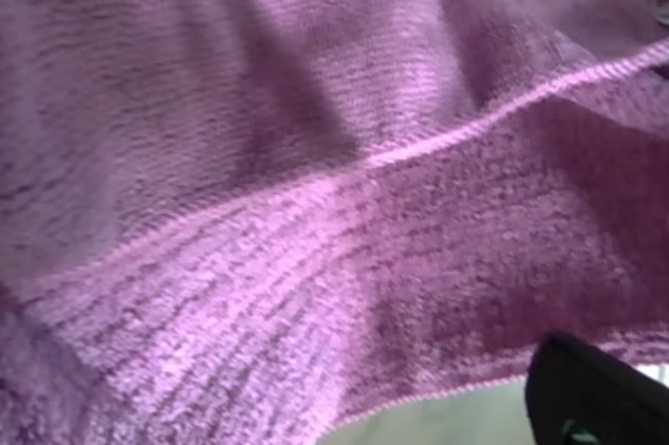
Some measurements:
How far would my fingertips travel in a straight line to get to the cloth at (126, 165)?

4.2cm.

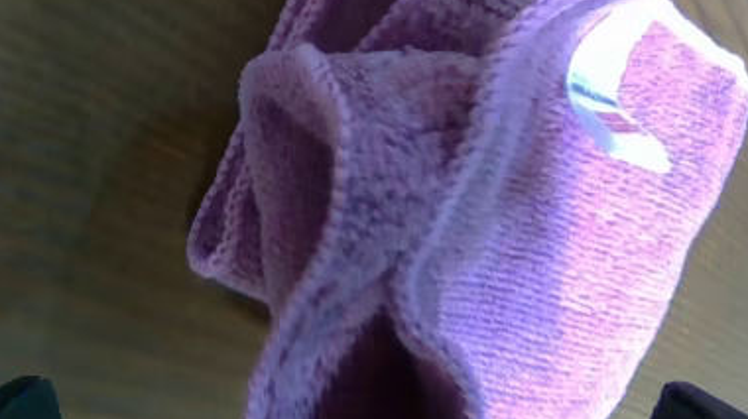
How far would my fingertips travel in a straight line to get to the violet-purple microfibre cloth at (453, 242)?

3.2cm.

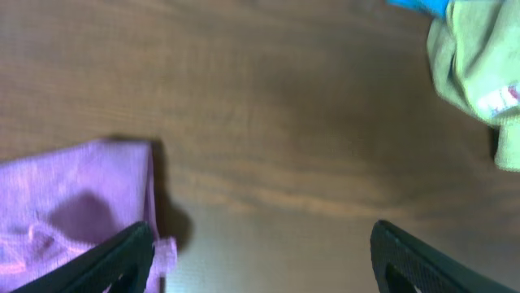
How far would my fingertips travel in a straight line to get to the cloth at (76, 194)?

23.2cm.

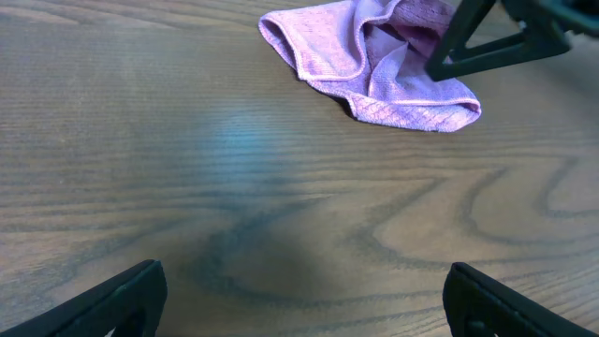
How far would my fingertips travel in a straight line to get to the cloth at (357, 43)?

26.0cm.

